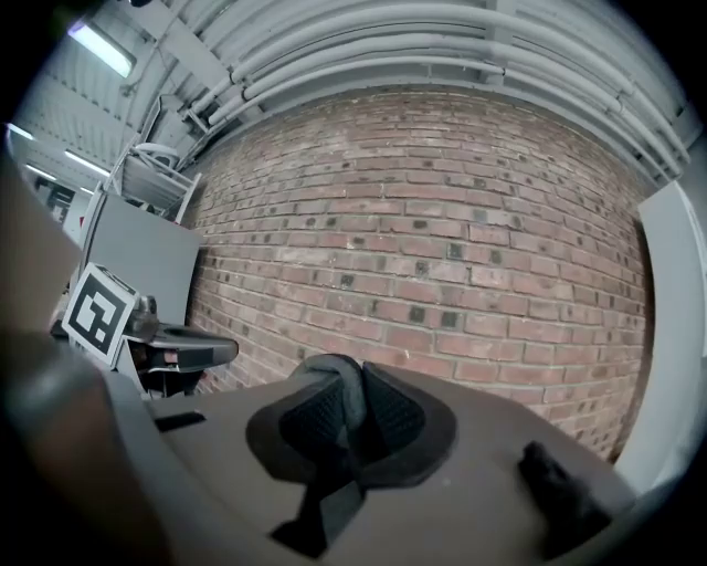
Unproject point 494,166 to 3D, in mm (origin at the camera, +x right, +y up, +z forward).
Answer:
(454, 389, 392)

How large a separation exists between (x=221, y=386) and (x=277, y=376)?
1.252 feet

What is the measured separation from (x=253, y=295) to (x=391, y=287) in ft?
1.599

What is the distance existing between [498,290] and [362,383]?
43.7 centimetres

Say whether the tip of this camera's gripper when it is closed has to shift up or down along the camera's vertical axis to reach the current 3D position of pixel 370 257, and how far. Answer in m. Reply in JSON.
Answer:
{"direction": "up", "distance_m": 0.127}

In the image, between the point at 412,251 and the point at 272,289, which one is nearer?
the point at 412,251

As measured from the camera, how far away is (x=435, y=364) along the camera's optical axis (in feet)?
1.200

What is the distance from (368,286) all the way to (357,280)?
0.036 meters

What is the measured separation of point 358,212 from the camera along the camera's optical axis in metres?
0.490

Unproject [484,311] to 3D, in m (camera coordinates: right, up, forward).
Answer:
(0.315, -0.068, 0.353)

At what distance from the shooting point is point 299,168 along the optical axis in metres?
0.605

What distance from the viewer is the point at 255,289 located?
55.6 cm

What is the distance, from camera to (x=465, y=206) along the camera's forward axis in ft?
1.325

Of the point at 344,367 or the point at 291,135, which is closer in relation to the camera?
the point at 344,367

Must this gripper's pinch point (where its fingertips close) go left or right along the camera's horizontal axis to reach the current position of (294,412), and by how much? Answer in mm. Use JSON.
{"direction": "left", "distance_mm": 18}

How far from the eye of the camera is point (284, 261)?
537 millimetres

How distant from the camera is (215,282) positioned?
64.4 centimetres

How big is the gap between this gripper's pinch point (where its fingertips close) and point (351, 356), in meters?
0.349

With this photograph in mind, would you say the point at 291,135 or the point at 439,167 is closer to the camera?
the point at 439,167

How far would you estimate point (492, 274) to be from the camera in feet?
1.181

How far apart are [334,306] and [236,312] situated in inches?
16.74

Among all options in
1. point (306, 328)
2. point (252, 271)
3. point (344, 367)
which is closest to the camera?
point (344, 367)

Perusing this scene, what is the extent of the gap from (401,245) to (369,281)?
129 mm

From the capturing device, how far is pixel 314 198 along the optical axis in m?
0.548

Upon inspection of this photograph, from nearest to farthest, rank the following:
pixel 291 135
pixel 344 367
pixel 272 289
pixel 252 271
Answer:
pixel 344 367, pixel 272 289, pixel 252 271, pixel 291 135

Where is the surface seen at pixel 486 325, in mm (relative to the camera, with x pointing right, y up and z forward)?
(319, -103, 346)

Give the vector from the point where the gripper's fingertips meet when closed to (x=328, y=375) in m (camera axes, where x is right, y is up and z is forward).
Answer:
(-0.010, -0.003, -0.013)
